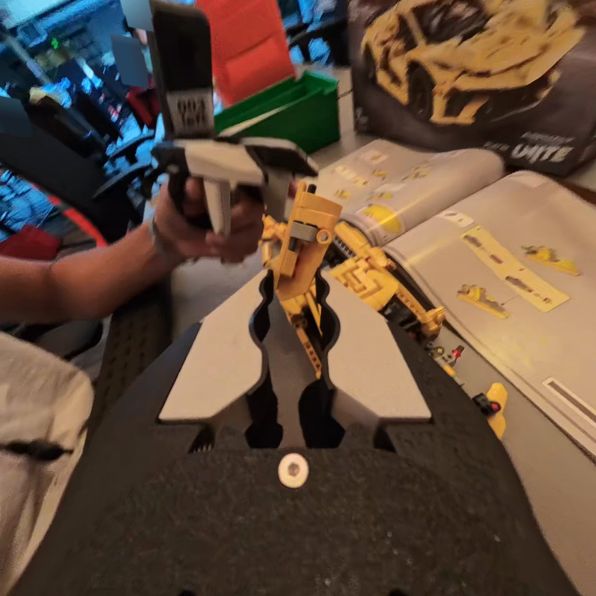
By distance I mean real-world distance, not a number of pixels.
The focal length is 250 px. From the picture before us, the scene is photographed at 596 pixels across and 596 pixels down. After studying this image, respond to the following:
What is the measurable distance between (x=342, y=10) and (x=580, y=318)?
5.085ft

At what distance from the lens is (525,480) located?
0.532 feet

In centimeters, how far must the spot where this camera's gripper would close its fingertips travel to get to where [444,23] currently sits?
40.5

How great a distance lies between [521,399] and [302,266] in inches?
7.68

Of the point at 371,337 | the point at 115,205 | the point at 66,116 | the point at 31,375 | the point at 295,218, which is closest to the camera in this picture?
the point at 371,337

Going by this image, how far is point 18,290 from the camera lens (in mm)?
322

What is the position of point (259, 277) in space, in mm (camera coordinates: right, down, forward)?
(-19, -10, 121)

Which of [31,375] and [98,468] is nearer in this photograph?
[98,468]

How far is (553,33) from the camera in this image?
0.243 meters

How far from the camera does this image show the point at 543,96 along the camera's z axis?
273mm

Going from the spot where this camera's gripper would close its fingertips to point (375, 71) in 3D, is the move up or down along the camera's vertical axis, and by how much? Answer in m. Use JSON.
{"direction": "up", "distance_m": 0.368}

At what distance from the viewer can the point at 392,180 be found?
38.2cm

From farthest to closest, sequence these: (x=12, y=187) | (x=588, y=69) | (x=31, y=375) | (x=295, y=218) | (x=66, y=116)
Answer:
(x=12, y=187)
(x=66, y=116)
(x=31, y=375)
(x=588, y=69)
(x=295, y=218)

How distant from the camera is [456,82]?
0.333 m

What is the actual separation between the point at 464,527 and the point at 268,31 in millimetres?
1194

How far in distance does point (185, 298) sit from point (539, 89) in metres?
0.503

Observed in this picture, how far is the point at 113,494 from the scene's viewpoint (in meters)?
0.049

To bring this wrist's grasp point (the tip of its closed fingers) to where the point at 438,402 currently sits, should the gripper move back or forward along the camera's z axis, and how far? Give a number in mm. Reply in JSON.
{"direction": "back", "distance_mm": 86}

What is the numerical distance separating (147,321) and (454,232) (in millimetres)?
394

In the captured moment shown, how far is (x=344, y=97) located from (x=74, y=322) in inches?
33.45

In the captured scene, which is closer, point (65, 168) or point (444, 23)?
point (444, 23)

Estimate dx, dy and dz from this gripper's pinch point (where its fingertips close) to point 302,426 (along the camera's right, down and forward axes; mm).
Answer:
(5, 130, 71)

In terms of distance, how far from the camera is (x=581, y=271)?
0.742 feet

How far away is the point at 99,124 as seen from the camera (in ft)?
10.743

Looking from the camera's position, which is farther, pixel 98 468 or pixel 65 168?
pixel 65 168

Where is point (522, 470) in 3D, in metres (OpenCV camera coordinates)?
(0.149, 0.114, 0.165)

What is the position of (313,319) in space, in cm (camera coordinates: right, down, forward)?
(1.7, 2.4, 27.4)
